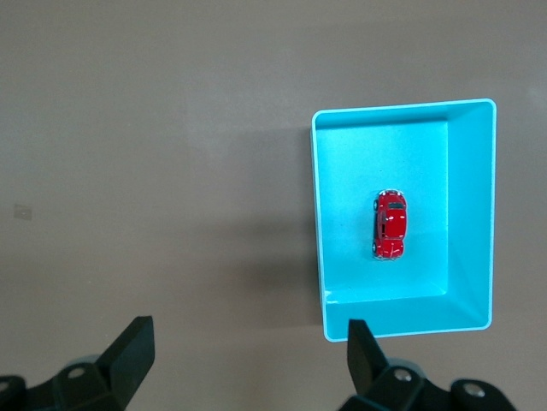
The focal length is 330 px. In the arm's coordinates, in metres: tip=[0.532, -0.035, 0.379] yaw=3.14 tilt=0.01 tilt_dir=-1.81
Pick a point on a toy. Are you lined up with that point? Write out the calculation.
Toy: at (390, 205)
Going straight down, the gripper lands at: (266, 218)
Gap right in the picture ≈ 0.189 m
Gap up in the picture ≈ 0.021 m
Picture right, in the arm's axes = (cos(yaw), sin(yaw)) = (cos(3.14), sin(3.14)) = (-1.000, 0.002)
Picture up, in the arm's axes = (-sin(yaw), cos(yaw)) = (-0.002, -1.000)
Move = gap right × picture right + gap up × picture up = 0.189 × (-1.000, 0.002) + 0.021 × (-0.002, -1.000) = (-0.189, -0.021) m
New position = tip + move = (0.532, -0.035) + (-0.189, -0.021) = (0.343, -0.056) m
Distance to move = √((-0.189)² + (-0.021)²) = 0.190 m
Lined up (within 0.02 m)? 0.190 ≥ 0.02, so no
